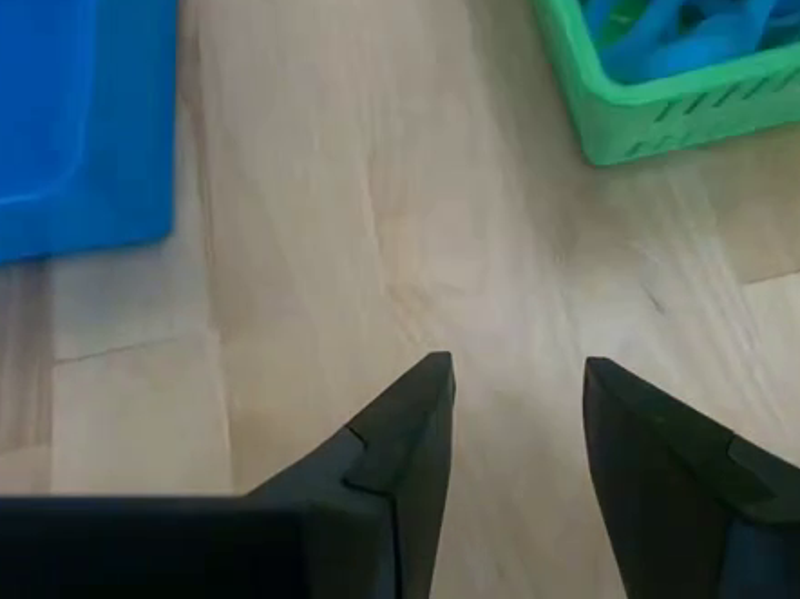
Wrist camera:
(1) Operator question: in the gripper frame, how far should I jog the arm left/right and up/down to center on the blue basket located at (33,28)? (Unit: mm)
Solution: 152 mm left / 64 mm up
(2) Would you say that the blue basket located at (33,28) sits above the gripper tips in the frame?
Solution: yes
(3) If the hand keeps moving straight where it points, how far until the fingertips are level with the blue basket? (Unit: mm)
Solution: about 109 mm
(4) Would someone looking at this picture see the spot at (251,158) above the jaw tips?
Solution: yes
